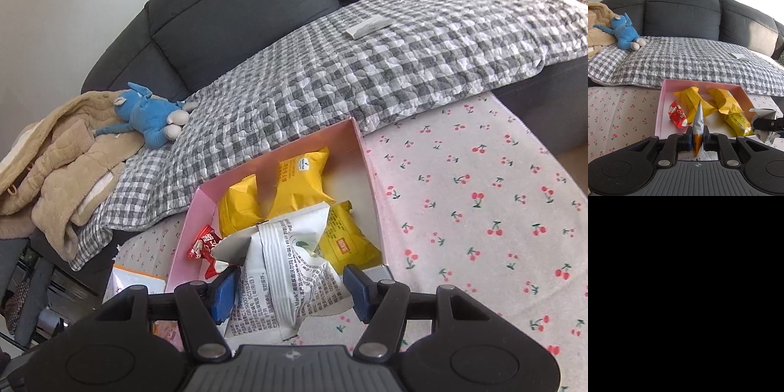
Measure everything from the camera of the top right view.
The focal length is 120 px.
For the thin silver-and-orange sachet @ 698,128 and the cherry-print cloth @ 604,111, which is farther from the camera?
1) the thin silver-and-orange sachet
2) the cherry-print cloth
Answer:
2
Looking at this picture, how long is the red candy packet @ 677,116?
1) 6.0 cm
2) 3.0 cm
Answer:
1
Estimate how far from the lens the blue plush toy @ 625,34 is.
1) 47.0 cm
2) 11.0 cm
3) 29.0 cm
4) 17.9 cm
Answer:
1
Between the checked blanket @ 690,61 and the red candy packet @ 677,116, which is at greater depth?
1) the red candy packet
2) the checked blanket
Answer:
2
